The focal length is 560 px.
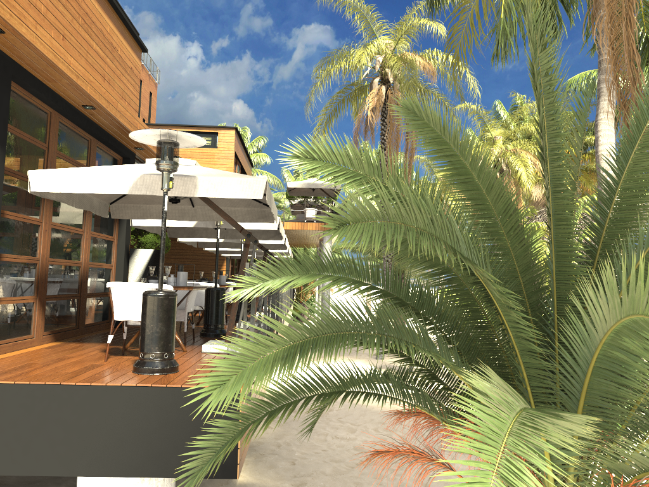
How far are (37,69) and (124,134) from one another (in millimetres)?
2609

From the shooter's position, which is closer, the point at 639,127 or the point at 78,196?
the point at 639,127

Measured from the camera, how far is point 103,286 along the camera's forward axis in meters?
8.83

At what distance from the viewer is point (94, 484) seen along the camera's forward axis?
4.53m

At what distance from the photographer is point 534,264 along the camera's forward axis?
15.3ft

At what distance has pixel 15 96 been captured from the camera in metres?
5.99

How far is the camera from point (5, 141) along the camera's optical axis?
553 cm

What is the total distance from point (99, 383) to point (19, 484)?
12.0ft

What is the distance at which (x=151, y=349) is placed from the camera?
493cm

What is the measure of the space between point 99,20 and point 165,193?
13.5ft

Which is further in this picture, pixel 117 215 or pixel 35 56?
pixel 117 215

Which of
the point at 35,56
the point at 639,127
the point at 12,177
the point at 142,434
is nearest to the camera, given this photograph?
the point at 639,127

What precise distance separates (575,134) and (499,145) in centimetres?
1592

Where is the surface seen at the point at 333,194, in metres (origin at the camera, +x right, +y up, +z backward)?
(0.41, 1.81, -26.95)

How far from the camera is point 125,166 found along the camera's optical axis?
20.6 feet

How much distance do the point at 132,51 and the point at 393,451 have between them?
7827 mm

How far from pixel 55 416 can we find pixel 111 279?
16.4 feet

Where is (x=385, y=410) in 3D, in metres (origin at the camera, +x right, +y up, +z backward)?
(1.28, -3.71, -11.74)

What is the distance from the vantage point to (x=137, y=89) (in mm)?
9705

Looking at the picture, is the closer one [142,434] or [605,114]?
[142,434]

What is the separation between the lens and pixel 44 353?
601 centimetres

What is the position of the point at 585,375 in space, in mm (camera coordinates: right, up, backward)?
(1575, -857, -3386)

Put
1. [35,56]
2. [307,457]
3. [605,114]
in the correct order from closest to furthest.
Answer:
1. [35,56]
2. [307,457]
3. [605,114]
